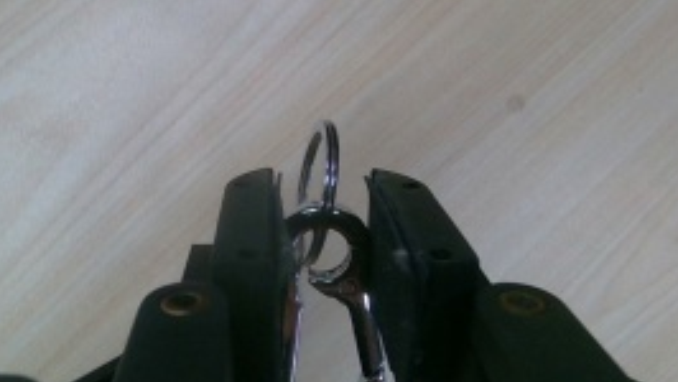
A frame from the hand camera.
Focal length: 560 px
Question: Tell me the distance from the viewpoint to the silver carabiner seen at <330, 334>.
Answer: Approx. 0.187 metres

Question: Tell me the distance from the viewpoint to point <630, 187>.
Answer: Approx. 0.211 metres

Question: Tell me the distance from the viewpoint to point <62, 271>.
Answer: Approx. 0.162 metres

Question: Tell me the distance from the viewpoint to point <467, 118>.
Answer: Approx. 0.192 metres

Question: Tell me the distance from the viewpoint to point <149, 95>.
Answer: Approx. 0.163 metres

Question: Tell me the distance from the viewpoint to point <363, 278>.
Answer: Approx. 0.107 metres

